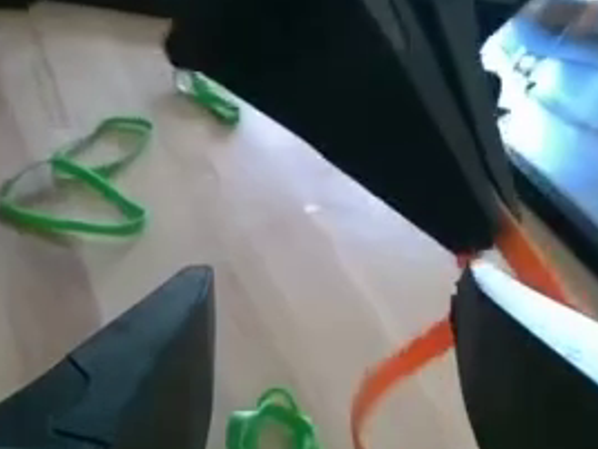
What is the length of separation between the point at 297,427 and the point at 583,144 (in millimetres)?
3170

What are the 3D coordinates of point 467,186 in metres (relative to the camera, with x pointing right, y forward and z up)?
(0.031, 0.137, 0.007)

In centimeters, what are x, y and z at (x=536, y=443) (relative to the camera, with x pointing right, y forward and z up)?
(2.6, 8.2, -2.4)

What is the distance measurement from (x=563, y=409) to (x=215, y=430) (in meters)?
0.21

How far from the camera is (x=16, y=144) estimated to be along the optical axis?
1.194 feet

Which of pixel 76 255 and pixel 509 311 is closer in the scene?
pixel 509 311

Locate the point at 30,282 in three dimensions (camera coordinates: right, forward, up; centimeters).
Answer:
(-11.0, 29.4, -2.3)

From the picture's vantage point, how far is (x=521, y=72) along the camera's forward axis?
3652 mm

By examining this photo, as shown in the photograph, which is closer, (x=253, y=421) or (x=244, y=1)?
(x=244, y=1)

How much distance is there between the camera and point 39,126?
383mm

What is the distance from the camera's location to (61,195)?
0.34 metres

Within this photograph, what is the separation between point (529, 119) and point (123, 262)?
309.7 centimetres

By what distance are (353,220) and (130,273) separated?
0.487 feet

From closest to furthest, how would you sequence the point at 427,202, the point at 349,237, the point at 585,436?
the point at 585,436 → the point at 427,202 → the point at 349,237

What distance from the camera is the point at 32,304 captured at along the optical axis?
0.28 m

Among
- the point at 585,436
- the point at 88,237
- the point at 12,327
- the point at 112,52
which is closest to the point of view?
the point at 585,436

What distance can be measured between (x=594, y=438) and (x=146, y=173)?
335mm

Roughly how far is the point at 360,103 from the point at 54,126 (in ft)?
0.93

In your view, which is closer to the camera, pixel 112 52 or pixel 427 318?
pixel 427 318

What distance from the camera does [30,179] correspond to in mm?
345

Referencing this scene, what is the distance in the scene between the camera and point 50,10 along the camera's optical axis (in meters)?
0.50

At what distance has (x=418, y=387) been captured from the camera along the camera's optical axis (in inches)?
12.93

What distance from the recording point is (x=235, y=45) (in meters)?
0.15
